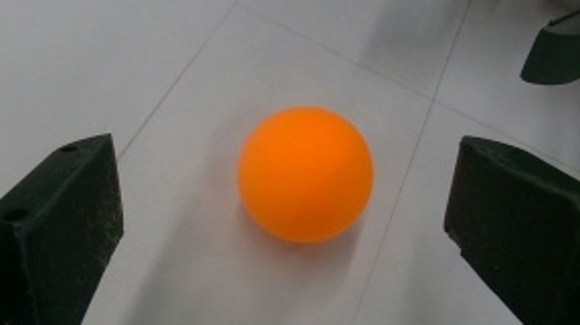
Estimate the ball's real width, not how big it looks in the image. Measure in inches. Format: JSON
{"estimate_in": 1.5}
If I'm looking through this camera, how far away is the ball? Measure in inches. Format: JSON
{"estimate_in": 4.5}
